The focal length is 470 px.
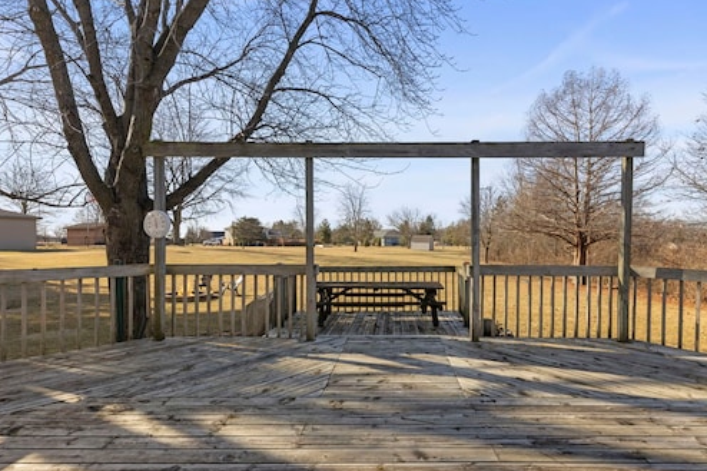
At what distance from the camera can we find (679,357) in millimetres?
4504

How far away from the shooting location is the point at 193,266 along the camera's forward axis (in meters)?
5.55

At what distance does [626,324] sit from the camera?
503cm

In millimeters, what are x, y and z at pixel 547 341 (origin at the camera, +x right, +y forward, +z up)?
(2267, 5252, -1237)

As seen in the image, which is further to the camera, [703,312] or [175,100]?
[703,312]

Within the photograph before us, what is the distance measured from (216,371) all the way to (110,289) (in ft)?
6.40

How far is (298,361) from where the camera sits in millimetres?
4574

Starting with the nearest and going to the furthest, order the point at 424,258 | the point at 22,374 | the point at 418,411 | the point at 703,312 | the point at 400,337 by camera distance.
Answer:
the point at 418,411
the point at 22,374
the point at 400,337
the point at 703,312
the point at 424,258

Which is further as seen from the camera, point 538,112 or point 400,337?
point 538,112

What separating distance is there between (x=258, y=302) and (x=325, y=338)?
9.13ft

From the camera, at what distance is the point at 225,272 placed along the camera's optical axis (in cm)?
539

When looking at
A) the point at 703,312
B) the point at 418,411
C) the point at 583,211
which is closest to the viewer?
the point at 418,411

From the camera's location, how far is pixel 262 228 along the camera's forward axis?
1521 cm

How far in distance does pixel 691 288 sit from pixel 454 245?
3108cm

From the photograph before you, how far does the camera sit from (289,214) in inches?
343

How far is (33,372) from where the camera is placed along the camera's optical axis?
4.32m

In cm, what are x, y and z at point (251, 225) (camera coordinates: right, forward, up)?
(-329, 1546, 32)

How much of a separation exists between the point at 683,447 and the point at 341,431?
198 centimetres

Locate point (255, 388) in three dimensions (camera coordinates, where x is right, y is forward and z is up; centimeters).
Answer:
(-77, 374, -122)

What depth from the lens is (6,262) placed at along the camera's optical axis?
22084 millimetres

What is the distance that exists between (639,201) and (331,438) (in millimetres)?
18054

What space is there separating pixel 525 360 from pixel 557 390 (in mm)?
912

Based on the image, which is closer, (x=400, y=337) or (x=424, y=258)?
(x=400, y=337)
